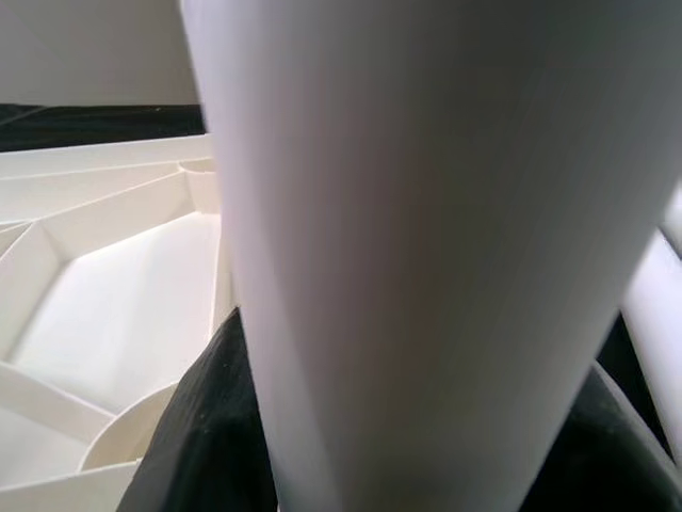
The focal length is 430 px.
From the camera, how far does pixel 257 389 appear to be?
62mm

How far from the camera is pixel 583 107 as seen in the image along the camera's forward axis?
1.58 inches

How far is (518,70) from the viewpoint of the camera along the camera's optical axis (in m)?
0.04

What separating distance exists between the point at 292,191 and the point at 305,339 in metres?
0.02

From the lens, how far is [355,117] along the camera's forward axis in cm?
4.0

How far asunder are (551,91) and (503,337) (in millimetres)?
28

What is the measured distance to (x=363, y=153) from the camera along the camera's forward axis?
0.04 meters

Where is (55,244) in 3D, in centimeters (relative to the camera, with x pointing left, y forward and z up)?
(18.7, 27.9, 0.4)

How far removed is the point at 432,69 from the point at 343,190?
0.55 inches

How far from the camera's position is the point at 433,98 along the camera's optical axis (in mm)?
39

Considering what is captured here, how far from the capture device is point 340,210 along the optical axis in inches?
1.76

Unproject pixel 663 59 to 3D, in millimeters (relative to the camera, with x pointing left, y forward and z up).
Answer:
(-30, 39, 18)

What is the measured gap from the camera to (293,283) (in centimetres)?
5.1

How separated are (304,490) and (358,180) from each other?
0.05 m

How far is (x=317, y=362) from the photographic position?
0.182ft

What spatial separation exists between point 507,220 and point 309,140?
0.02 m

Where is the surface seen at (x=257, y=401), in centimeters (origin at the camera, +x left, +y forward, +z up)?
(1.2, 6.1, -2.2)

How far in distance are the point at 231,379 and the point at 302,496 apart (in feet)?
0.07
